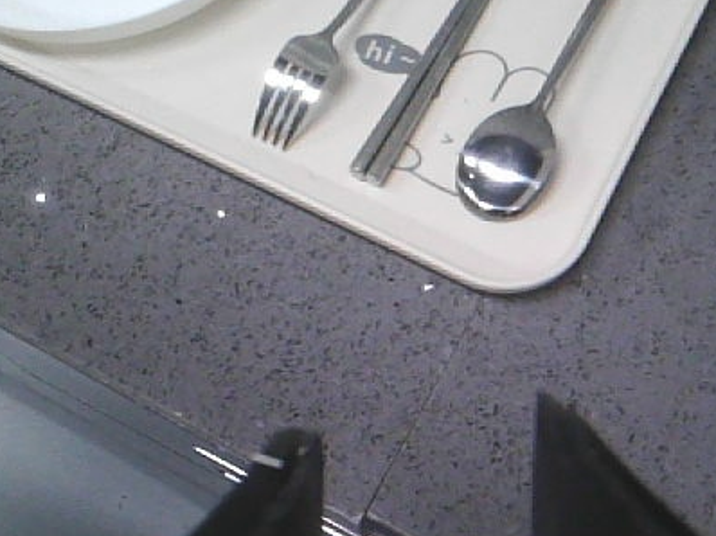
- in-hand camera vertical offset from the gripper's centerline to the shiny silver fork at x=306, y=62: 0.014 m up
- the spoon at x=506, y=160 offset from gripper (L/R): 0.031 m to the right
- the shiny silver fork at x=306, y=62 lateral side vs the fingertips: left
